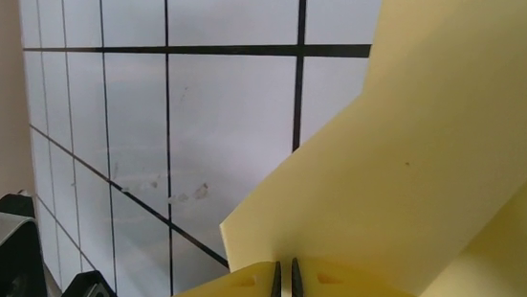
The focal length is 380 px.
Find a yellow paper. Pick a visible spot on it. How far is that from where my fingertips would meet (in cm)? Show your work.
Where the fingertips would meet: at (287, 279), depth ≈ 9.3 cm
Yellow paper: at (399, 181), depth ≈ 10.1 cm
Ahead = object depth - fingertip depth = 10.1 - 9.3 = 0.8 cm
Right of the fingertips ≈ 3.0 cm
Down from the fingertips ≈ -2.3 cm
Total distance = sqrt(ahead^2 + right^2 + down^2) = sqrt(0.8^2 + 3.0^2 + (-2.3)^2) = 3.9 cm
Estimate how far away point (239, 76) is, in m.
0.159
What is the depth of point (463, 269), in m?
0.096
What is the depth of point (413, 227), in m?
0.096
